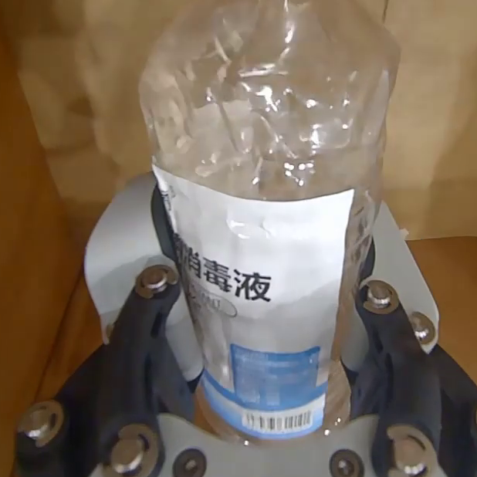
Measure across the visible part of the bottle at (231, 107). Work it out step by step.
Physical size ≈ 5.2 cm
Endpoints: (140, 95), (384, 128)
Size in the image = √((384 - 140)² + (128 - 95)²) = 246 px
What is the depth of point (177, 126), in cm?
7.3
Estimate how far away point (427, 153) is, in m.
0.229
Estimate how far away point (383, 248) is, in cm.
10.6
